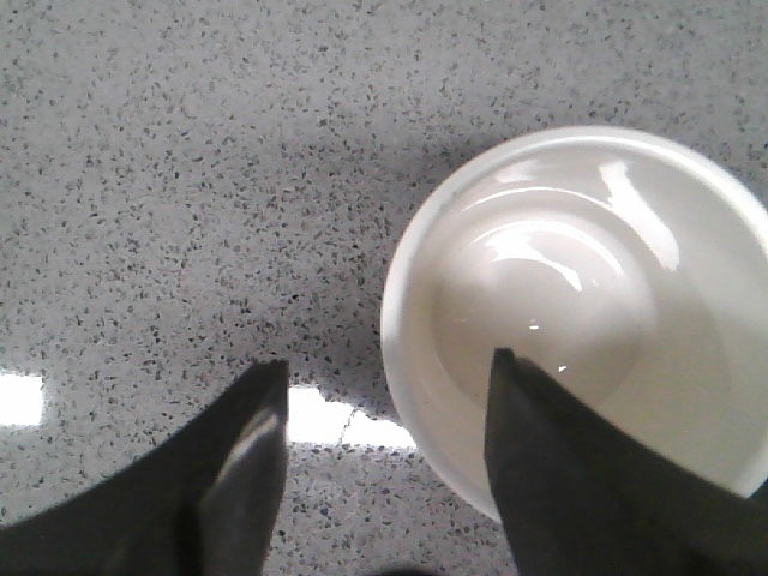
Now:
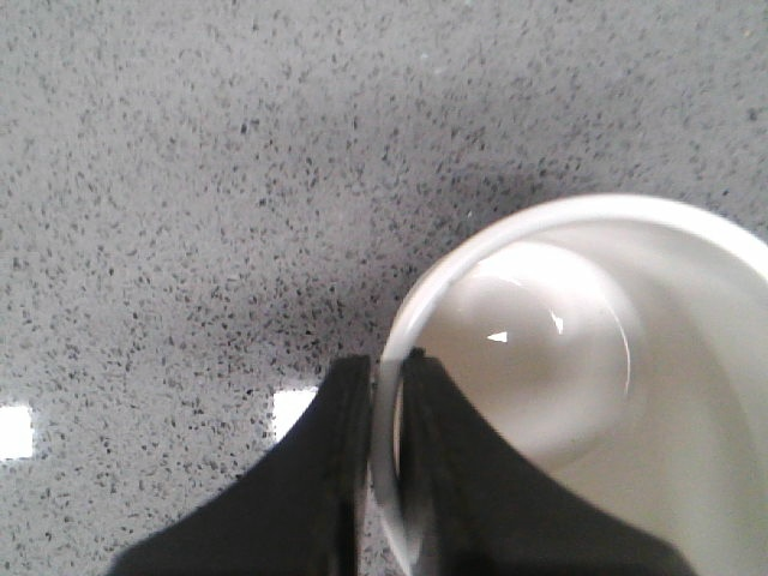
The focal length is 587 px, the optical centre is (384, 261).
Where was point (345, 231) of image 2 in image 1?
[399, 155]
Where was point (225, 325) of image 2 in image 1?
[278, 234]
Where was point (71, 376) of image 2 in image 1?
[131, 270]
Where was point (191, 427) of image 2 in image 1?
[239, 326]
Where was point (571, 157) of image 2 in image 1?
[620, 101]
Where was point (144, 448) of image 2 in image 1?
[193, 342]
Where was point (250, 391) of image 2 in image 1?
[296, 297]
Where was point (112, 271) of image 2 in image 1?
[178, 177]
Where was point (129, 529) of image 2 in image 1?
[171, 417]
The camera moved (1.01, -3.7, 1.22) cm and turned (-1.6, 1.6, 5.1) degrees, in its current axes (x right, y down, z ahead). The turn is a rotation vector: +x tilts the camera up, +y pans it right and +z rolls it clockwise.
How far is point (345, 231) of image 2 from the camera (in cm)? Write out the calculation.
In image 1: (399, 155)
Lens distortion: small
With the camera's turn undone = (399, 155) rotated by (1.6, -1.6, -5.1) degrees = (372, 138)
Disparity in y = 138 - 231 = -93 px
Pixels from centre = 138 - 261 = -123 px
Depth = (focal length * move down - pixels from centre * move ahead) / disparity = (587 * (-3.7) - (-123) * 1.22) / (-93) = (-2171.9 - (-150.06)) / (-93) = -2021.84 / (-93) = 21.7 cm
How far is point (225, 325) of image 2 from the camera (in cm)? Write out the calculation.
In image 1: (278, 234)
Lens distortion: small
With the camera's turn undone = (278, 234) rotated by (1.6, -1.6, -5.1) degrees = (258, 228)
Disparity in y = 228 - 325 = -97 px
Pixels from centre = 228 - 261 = -33 px
Depth = (focal length * move down - pixels from centre * move ahead) / disparity = (587 * (-3.7) - (-33) * 1.22) / (-97) = (-2171.9 - (-40.26)) / (-97) = -2131.64 / (-97) = 22.0 cm
